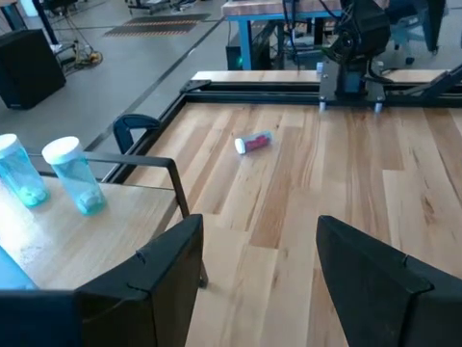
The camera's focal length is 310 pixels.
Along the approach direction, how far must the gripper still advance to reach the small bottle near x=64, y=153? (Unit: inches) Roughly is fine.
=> Approximately 5 inches.
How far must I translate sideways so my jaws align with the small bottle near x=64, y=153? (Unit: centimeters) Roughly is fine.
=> Probably 14 centimeters left.
